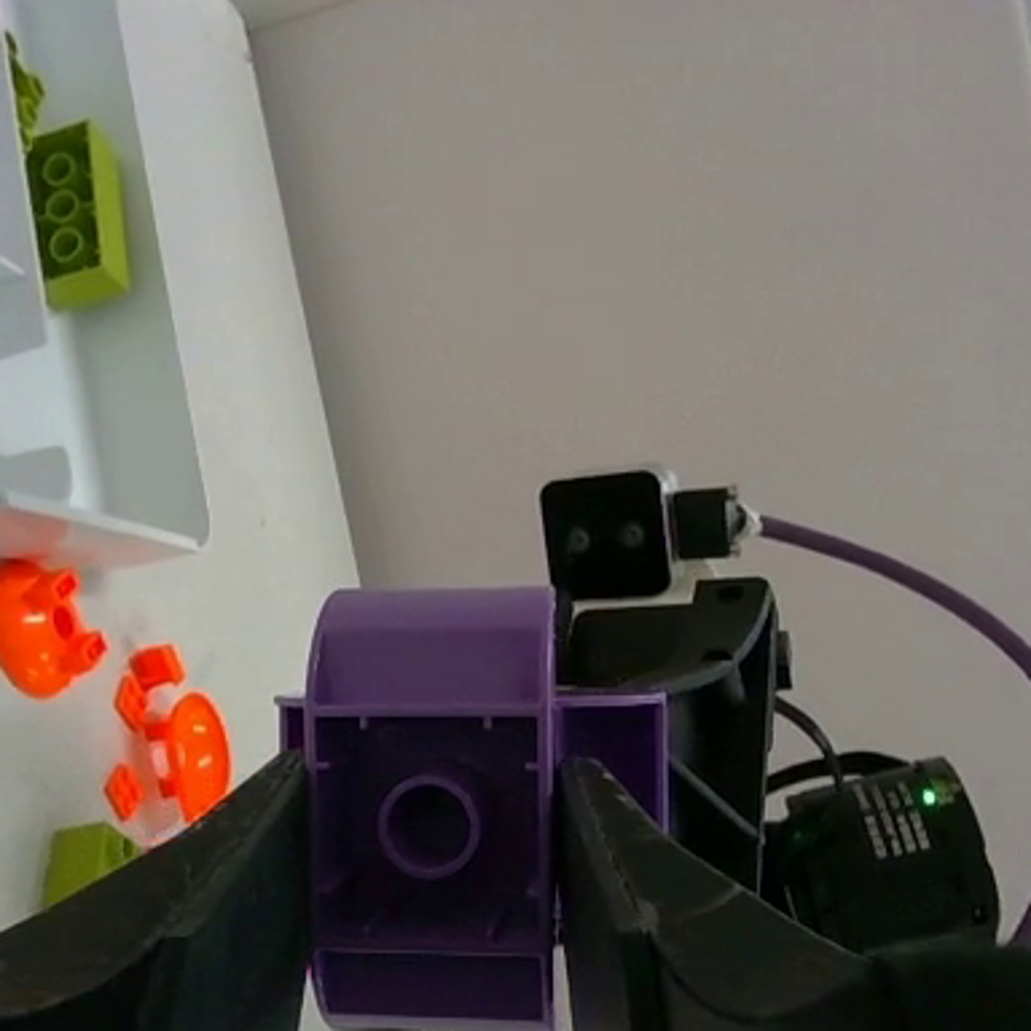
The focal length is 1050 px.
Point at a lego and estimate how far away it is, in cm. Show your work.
Pixel: (73, 167)
Edges: (66, 127), (92, 305)
Size in the image = sqrt((92 - 66)^2 + (305 - 127)^2) = 180 px
Physical size ≈ 6.8 cm
Distance = focal length * physical size / size in the image = 1050 * 6.8 / 180 = 39.7 cm
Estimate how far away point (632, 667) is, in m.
0.297
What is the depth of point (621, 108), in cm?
76.9
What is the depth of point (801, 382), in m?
0.760
